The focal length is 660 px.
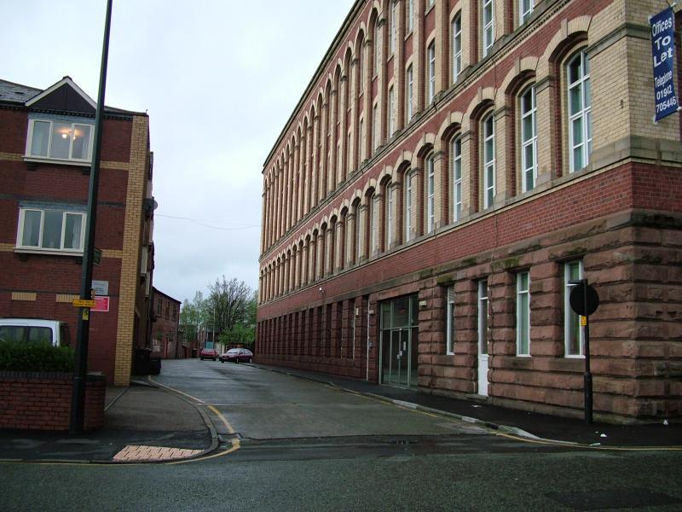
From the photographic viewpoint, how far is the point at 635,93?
13.5 metres

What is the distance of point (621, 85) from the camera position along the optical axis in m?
13.6

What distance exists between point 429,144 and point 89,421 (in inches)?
621

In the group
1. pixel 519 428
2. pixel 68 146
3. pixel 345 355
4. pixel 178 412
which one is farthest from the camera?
pixel 345 355

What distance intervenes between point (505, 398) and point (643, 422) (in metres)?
4.85

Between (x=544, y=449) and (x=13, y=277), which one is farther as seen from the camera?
(x=13, y=277)

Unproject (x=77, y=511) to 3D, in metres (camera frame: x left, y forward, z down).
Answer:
(2.45, 6.12, 2.37)

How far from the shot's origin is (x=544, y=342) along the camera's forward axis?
15352 millimetres

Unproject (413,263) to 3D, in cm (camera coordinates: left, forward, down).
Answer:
(-264, 2416, 27)

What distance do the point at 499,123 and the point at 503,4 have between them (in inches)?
138

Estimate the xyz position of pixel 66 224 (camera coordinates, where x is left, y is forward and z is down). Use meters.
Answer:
(9.01, 21.66, -1.02)

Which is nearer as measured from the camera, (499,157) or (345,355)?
(499,157)

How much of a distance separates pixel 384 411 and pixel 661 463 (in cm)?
879

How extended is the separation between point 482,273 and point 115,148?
1307cm

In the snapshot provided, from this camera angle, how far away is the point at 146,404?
1608 centimetres

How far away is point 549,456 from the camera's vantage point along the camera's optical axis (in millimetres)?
9078

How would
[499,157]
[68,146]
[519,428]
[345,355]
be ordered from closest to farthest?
[519,428] < [499,157] < [68,146] < [345,355]

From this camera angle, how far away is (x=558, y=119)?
1612cm

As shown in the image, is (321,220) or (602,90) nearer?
(602,90)

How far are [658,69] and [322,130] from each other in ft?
95.9

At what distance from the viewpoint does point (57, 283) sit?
21500mm

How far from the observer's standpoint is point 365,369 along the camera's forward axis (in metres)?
29.5

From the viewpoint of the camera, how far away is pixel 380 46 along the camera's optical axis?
30516 millimetres
